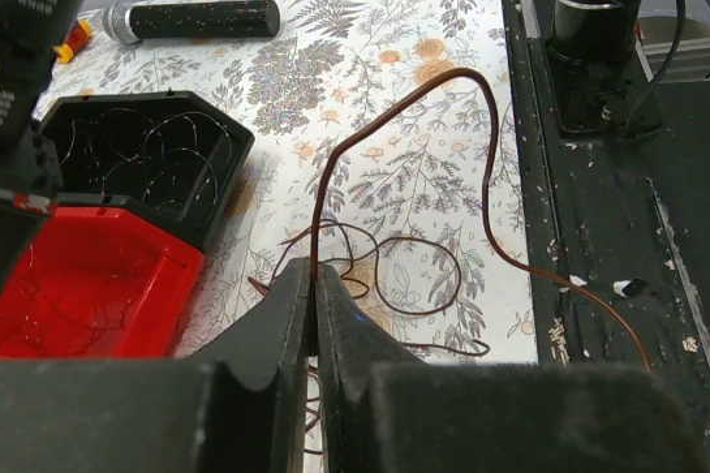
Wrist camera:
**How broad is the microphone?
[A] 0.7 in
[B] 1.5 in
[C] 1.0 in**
[B]

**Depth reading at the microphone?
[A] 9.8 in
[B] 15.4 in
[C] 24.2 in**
[C]

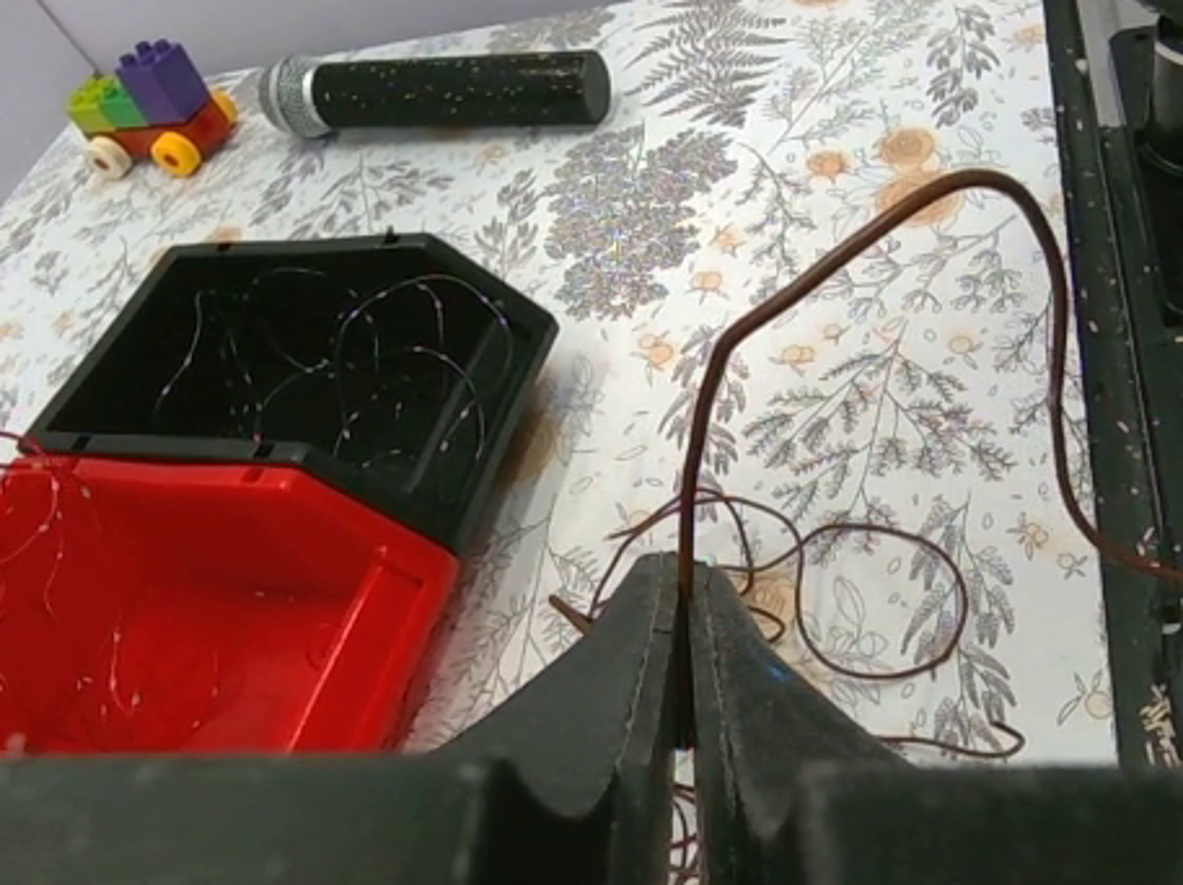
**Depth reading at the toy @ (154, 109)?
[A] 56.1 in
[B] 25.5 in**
[B]

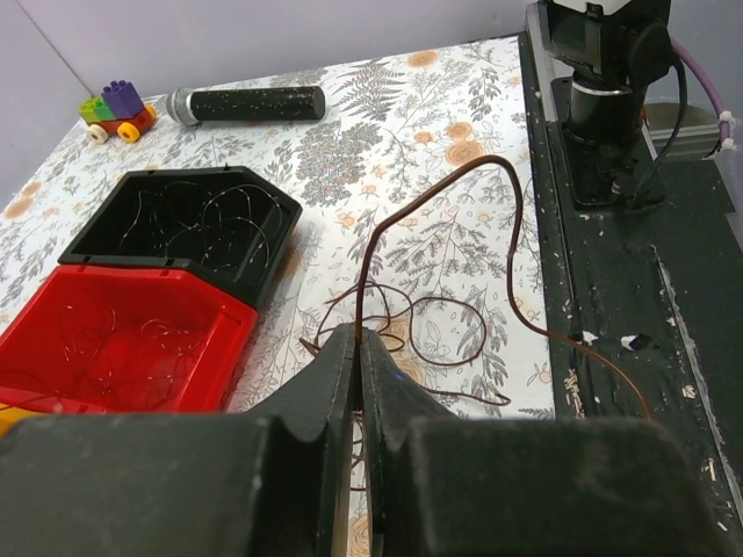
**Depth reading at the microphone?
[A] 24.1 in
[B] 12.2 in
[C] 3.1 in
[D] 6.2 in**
[A]

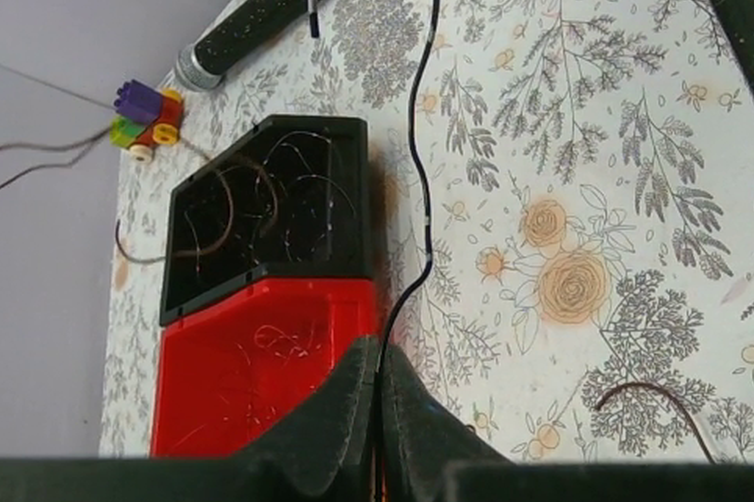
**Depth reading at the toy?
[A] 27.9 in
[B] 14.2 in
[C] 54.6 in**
[A]

